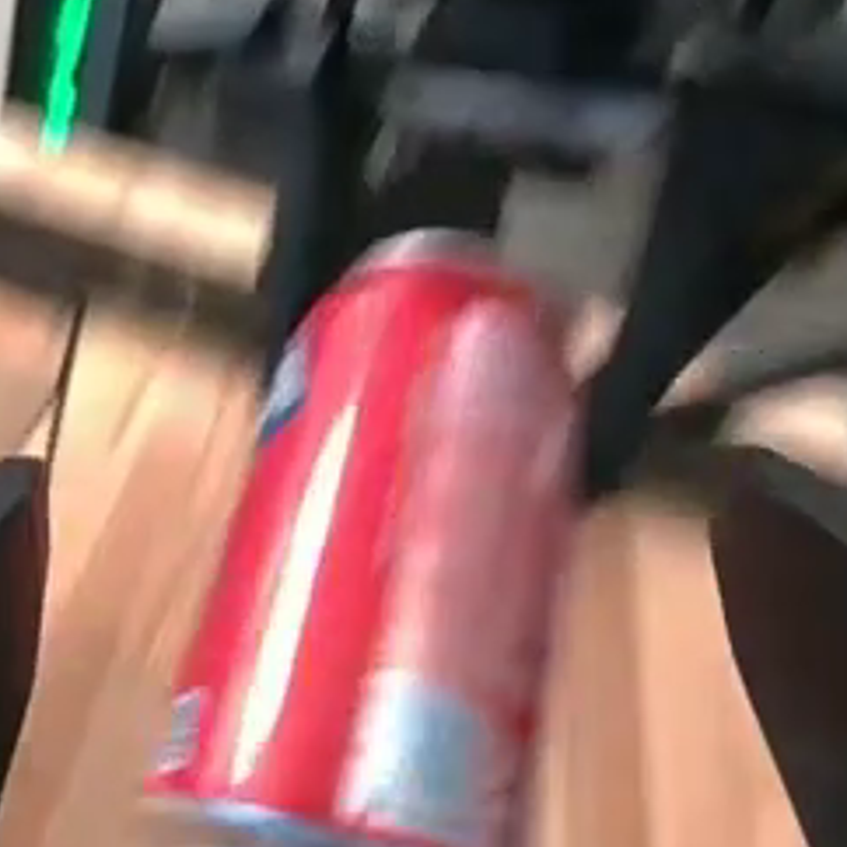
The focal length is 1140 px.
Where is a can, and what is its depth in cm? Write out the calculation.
Position in the image: (383, 568)
Edges: (223, 565), (555, 615)
Apparent size = sqrt((555 - 223)^2 + (615 - 565)^2) = 336 px
Physical size: about 5.6 cm
Depth = focal length * physical size / apparent size = 1140 * 5.6 / 336 = 19.0 cm
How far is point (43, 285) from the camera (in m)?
0.743
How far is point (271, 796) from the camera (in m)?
0.160
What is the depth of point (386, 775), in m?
0.162
